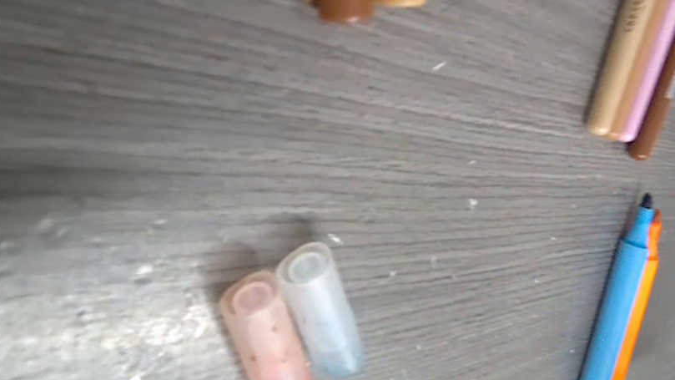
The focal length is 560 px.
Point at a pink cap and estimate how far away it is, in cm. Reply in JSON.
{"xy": [254, 310], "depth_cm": 13.4}
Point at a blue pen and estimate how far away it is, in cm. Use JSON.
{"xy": [632, 254], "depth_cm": 29.7}
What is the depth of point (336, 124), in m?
0.150
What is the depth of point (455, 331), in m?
0.219
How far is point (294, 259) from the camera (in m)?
0.149
